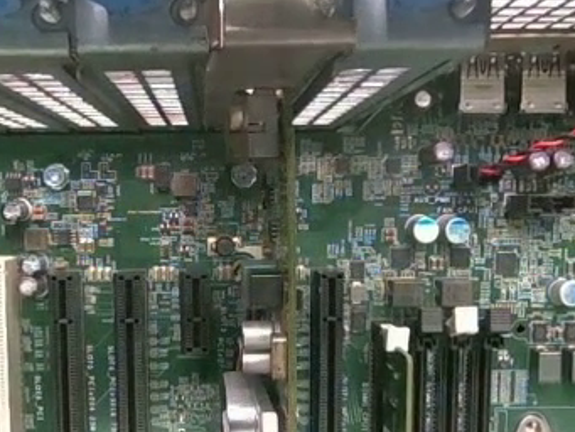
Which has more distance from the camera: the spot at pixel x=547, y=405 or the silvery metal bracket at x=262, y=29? spot at pixel x=547, y=405
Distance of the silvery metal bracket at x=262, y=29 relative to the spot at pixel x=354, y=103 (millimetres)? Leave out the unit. 59
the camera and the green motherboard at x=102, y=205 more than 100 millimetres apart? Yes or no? Yes.
